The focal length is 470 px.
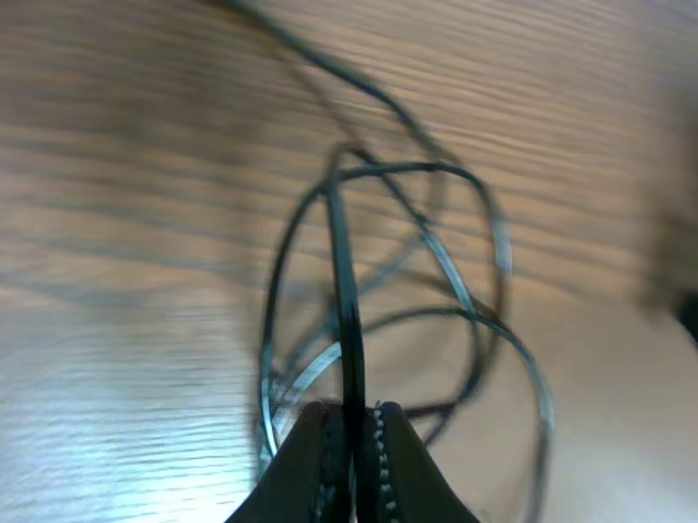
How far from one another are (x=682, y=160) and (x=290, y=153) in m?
0.283

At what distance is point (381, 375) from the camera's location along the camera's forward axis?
0.237 m

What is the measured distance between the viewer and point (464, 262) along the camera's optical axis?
10.05 inches

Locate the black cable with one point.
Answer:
(349, 291)

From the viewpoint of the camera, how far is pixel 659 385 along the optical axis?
0.316 metres

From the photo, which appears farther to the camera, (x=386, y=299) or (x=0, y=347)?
(x=386, y=299)

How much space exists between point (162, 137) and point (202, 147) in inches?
0.65

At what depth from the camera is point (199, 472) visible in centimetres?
20.3

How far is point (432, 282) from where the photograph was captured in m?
0.248

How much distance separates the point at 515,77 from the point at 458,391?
180 mm

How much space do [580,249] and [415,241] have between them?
11.8 centimetres

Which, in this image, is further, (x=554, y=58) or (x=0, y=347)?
(x=554, y=58)

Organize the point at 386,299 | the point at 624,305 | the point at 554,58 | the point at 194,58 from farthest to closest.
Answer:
the point at 624,305 → the point at 554,58 → the point at 386,299 → the point at 194,58

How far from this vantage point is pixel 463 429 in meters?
0.255

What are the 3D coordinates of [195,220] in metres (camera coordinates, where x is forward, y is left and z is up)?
(0.203, 0.065, 0.018)

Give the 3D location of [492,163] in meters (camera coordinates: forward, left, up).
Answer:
(0.262, -0.080, 0.055)

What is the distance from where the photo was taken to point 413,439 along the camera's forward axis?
7.5cm

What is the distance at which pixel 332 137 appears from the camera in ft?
0.742
